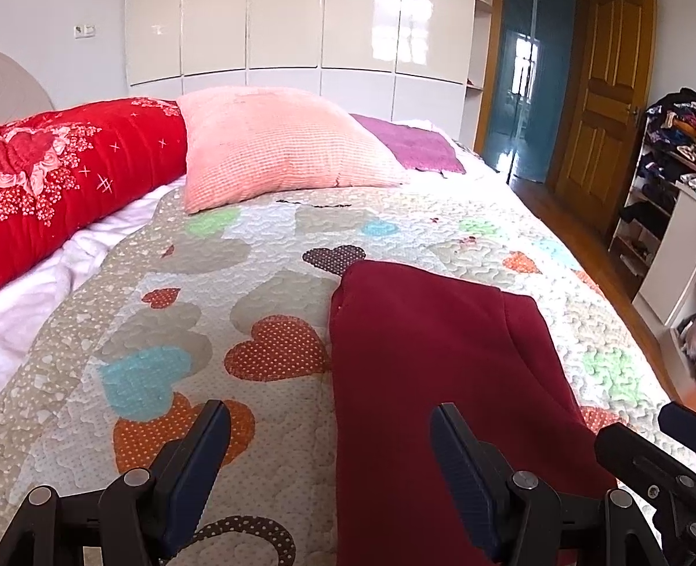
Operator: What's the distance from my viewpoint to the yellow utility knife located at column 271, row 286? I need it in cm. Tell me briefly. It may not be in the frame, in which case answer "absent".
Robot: absent
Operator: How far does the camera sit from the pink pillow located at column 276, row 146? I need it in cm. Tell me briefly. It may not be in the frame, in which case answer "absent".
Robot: 53.9cm.
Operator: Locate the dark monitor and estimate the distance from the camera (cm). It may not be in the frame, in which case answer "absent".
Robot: absent
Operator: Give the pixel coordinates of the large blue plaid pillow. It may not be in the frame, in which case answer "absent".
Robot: absent
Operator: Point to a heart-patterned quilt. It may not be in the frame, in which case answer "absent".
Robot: column 218, row 303
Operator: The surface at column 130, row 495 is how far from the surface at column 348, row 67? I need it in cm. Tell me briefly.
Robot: roughly 213.7cm
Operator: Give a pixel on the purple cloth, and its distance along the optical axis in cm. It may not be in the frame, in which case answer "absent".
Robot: column 415, row 146, 85.3cm
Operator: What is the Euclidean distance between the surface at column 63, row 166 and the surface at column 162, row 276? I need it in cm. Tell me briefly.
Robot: Estimated: 28.8cm.
